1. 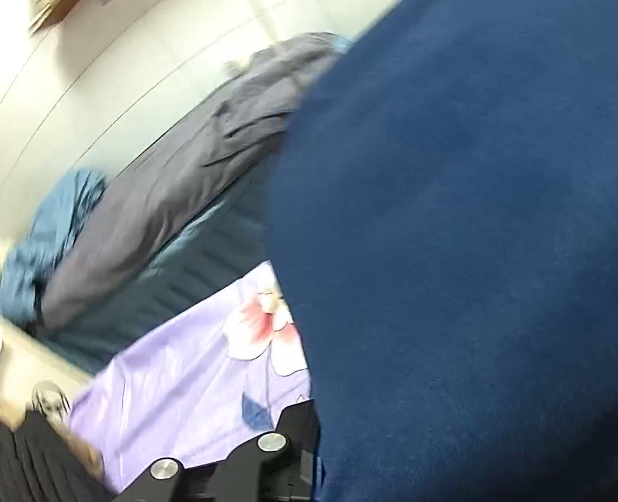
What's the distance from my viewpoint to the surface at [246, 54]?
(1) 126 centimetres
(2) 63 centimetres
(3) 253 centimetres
1
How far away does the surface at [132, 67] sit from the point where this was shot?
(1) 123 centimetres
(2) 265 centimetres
1
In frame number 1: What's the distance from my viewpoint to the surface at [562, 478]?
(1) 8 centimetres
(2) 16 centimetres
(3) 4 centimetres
3
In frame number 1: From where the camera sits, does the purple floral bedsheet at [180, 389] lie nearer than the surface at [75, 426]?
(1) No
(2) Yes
2
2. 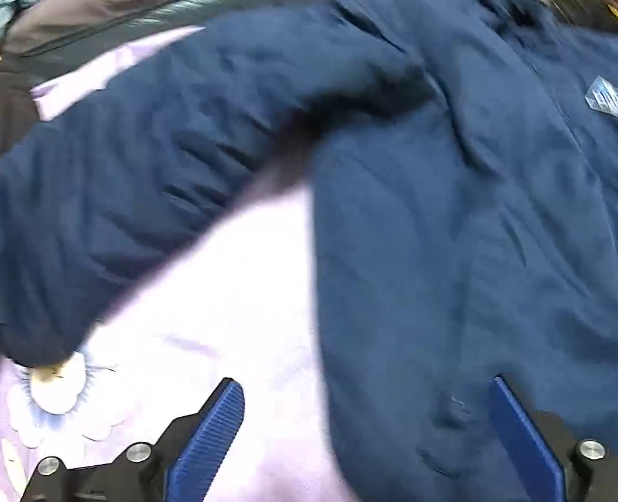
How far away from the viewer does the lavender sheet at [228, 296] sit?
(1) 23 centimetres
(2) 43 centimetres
1
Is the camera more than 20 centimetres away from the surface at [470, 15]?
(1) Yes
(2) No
1
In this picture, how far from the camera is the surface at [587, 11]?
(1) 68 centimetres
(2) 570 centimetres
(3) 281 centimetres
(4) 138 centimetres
1
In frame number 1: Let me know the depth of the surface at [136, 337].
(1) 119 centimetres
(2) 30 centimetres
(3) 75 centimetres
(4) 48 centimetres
1
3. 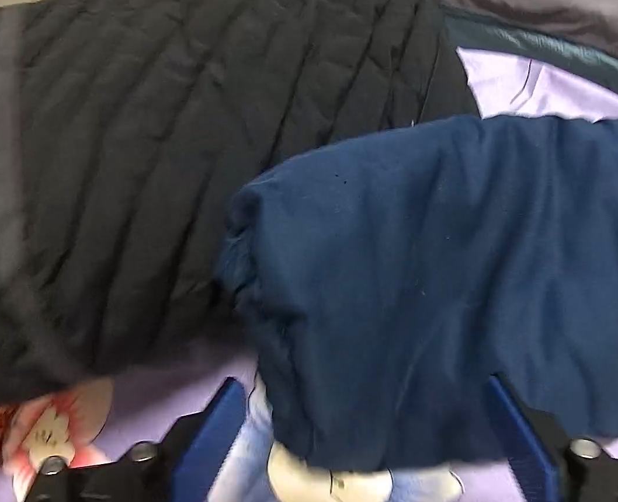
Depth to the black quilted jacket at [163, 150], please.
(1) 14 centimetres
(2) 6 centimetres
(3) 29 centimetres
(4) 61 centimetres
1
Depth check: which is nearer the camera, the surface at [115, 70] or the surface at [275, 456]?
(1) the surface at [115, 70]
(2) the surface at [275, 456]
1
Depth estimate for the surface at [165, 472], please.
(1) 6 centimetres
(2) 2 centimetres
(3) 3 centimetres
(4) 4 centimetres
1
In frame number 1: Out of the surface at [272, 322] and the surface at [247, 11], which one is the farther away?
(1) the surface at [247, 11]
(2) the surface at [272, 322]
1
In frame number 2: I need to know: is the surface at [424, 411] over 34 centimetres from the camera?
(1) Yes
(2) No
2
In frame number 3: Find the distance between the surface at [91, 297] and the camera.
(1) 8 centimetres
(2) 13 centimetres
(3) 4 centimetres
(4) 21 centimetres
2
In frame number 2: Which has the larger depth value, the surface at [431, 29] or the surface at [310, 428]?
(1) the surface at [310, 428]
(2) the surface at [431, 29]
2
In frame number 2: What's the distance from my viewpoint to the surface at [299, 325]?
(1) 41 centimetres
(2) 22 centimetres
2
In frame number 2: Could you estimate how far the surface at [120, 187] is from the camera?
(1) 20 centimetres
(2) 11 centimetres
1
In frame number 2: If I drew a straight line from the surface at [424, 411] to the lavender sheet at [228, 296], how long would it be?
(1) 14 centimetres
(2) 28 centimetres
1
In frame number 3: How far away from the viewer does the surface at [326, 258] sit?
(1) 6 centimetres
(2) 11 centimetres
2
